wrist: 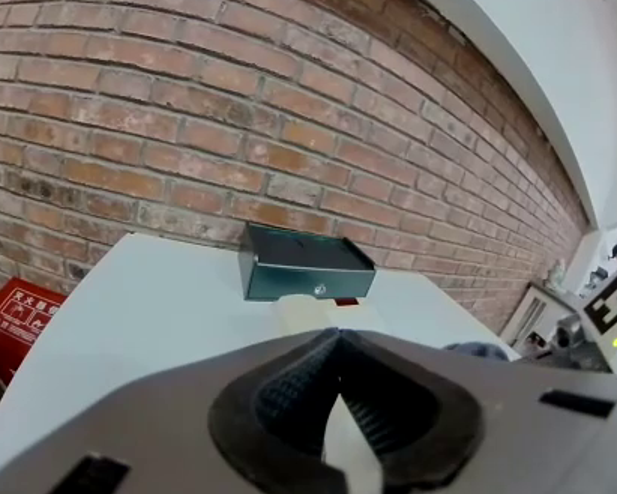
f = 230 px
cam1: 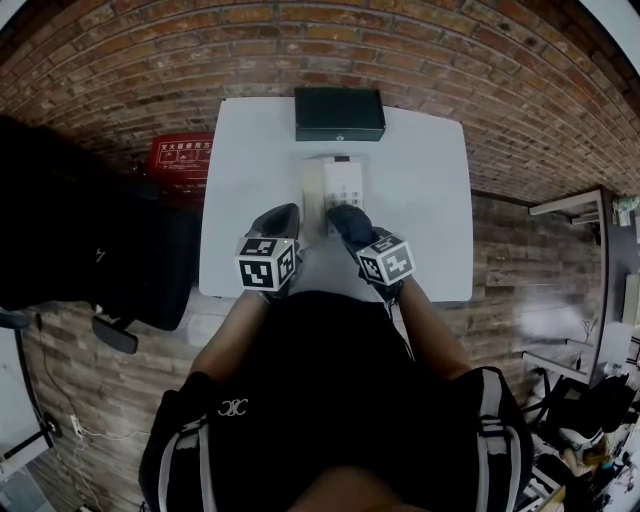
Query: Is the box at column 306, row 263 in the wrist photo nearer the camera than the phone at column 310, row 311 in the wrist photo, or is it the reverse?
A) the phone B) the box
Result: A
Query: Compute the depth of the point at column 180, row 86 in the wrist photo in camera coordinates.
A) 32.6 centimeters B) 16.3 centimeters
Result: A
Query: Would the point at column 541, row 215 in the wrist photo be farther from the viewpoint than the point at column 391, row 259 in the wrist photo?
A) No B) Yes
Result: B
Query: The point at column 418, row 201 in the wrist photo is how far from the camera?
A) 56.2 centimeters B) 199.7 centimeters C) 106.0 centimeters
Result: A
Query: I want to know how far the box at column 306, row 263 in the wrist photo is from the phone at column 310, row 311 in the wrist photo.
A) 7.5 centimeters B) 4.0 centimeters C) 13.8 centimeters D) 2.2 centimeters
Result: C
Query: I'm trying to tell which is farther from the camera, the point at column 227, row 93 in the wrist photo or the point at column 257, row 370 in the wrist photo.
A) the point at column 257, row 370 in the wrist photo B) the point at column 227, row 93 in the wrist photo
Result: B
